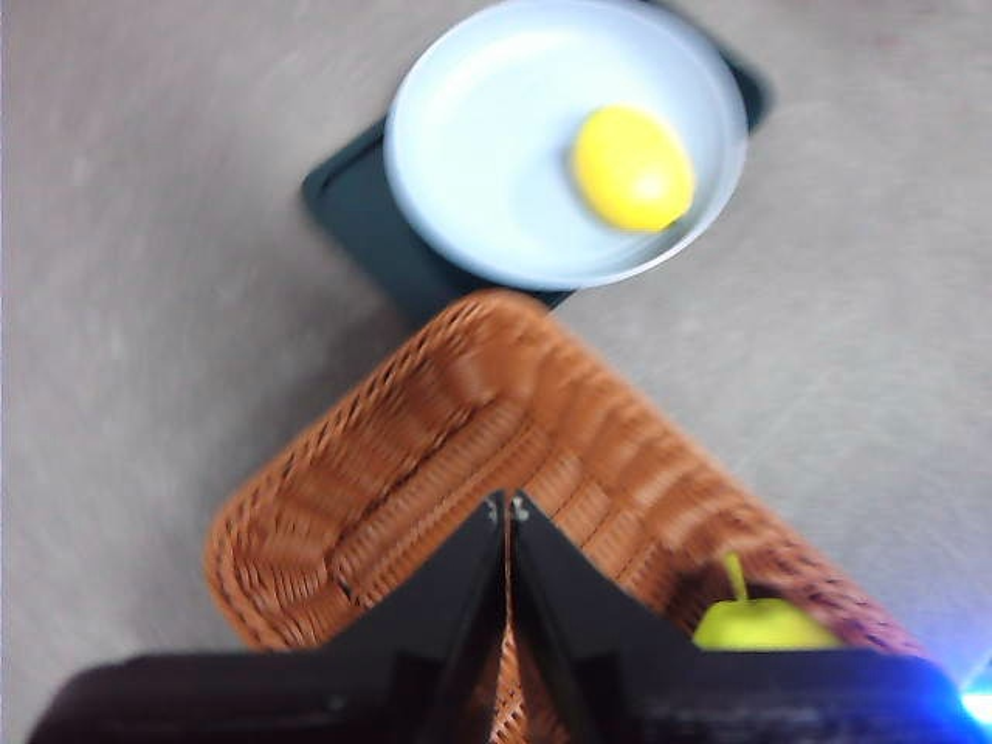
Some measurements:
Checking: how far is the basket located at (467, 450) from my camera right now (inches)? Roughly 14.8in.
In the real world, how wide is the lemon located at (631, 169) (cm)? Roughly 6.0cm.
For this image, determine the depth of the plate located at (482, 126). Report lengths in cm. Roughly 44.3cm.
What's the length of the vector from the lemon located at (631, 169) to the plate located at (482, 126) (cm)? Roughly 11.7cm.
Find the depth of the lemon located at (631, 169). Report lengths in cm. Roughly 37.3cm.
